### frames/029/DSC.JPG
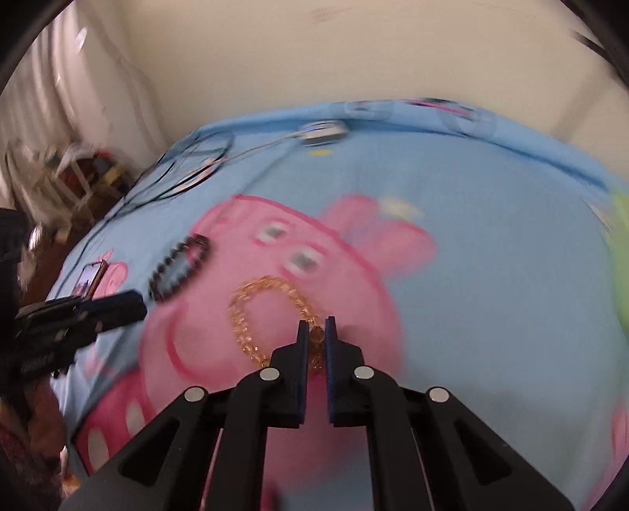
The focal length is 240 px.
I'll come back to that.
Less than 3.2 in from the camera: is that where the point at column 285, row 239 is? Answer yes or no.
No.
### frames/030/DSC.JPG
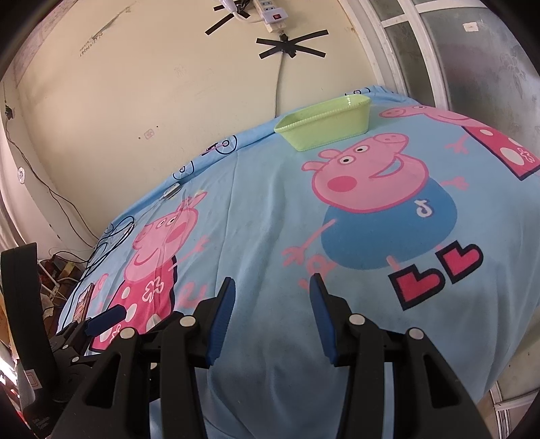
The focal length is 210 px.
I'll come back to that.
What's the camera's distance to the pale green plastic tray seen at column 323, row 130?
11.2 in.
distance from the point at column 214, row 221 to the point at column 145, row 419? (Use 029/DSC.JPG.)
7.3 in.
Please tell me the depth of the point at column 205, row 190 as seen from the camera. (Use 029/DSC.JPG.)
11.0 in.
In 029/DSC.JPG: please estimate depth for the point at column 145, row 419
4.0 in.
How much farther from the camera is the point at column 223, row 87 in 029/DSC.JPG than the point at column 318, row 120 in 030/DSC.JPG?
3.2 in.
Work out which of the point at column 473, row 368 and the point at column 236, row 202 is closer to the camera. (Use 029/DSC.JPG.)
The point at column 473, row 368.
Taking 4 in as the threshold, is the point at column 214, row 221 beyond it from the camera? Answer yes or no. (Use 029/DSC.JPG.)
Yes.
